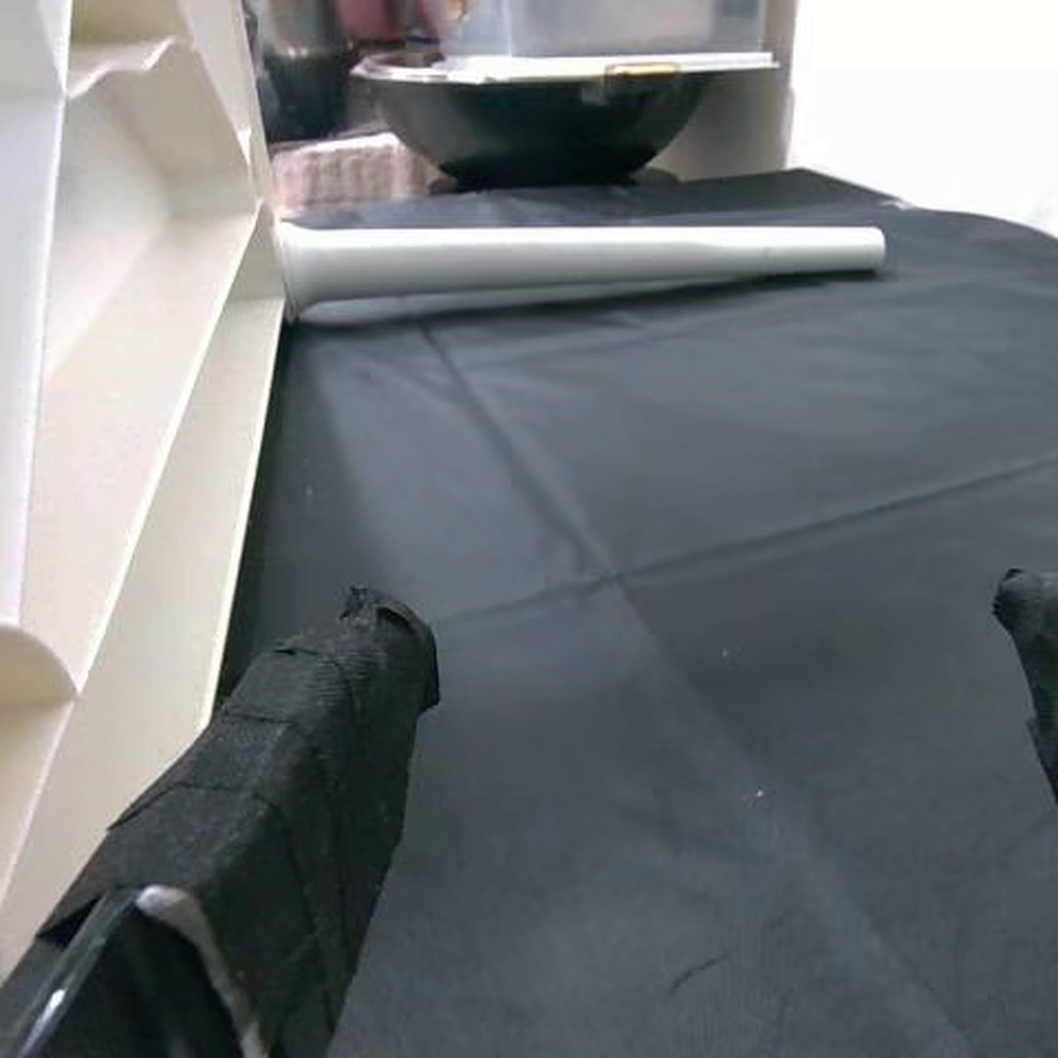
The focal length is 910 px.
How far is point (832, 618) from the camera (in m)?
0.304
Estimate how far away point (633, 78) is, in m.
0.838
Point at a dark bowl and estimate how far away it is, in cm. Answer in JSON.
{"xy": [591, 131], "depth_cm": 88.0}
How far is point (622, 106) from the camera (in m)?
0.866
